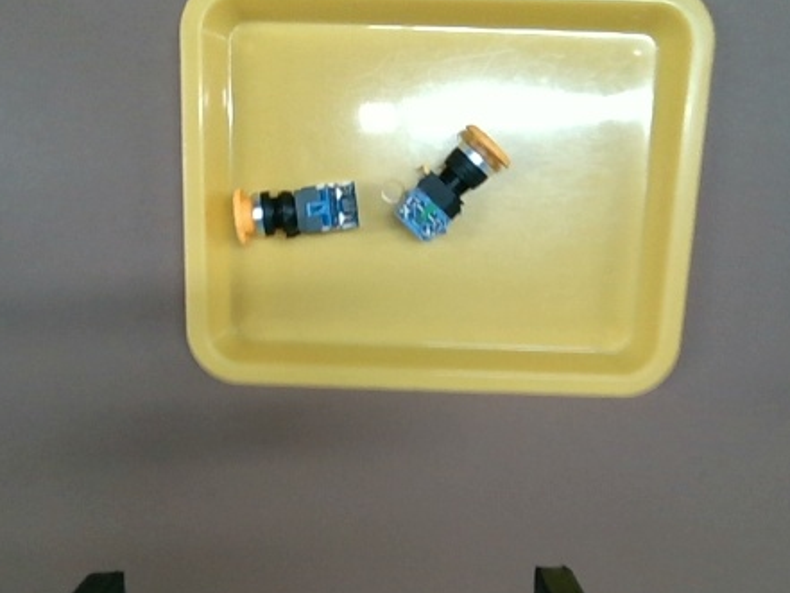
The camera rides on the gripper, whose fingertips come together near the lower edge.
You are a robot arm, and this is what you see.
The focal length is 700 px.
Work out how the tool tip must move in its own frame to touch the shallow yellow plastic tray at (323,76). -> left by 2.2 centimetres, then up by 19.3 centimetres, then forward by 32.3 centimetres
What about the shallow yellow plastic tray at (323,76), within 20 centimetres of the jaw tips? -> no
